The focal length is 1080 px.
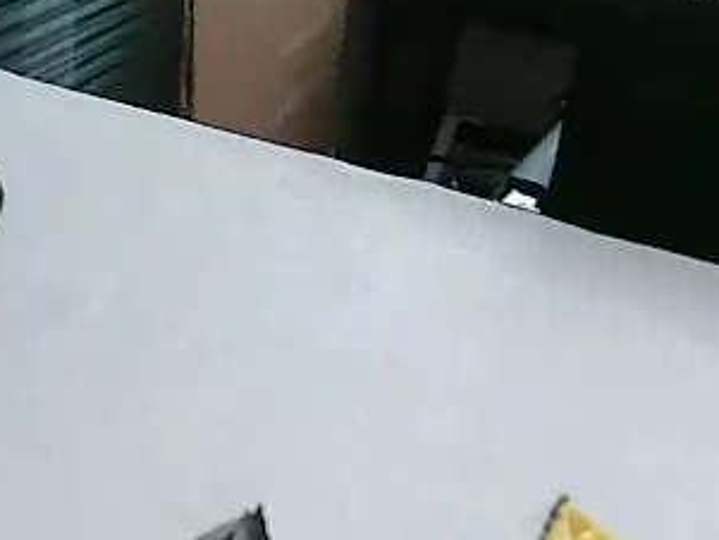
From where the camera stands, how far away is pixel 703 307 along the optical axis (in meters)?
0.432

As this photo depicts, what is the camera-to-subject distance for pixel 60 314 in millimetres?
370

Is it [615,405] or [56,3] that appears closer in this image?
[615,405]

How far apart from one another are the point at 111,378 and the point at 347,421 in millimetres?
77

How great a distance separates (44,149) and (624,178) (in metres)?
0.346

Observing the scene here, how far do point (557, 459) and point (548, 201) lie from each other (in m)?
0.391

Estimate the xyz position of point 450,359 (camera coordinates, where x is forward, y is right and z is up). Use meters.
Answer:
(0.378, 0.032, -0.032)

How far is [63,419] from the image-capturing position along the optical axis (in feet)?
1.061

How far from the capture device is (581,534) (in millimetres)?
121

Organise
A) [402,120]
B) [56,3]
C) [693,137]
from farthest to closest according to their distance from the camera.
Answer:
1. [402,120]
2. [56,3]
3. [693,137]

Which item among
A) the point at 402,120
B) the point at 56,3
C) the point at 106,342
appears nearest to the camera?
the point at 106,342

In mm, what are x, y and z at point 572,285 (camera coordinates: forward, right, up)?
(432, 85, -6)

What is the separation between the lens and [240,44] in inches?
43.83

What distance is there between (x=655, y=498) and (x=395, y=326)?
0.112 m

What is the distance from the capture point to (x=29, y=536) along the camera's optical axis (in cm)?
28.2

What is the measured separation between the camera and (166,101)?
106.4cm

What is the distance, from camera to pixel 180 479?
308 mm

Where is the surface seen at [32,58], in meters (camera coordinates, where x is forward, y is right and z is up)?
(0.994, -0.299, 0.193)

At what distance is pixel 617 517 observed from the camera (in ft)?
1.046

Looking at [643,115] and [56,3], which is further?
[56,3]

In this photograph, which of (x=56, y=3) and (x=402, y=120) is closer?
(x=56, y=3)

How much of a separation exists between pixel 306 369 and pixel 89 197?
0.137 metres

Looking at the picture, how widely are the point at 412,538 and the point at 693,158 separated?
0.386 metres
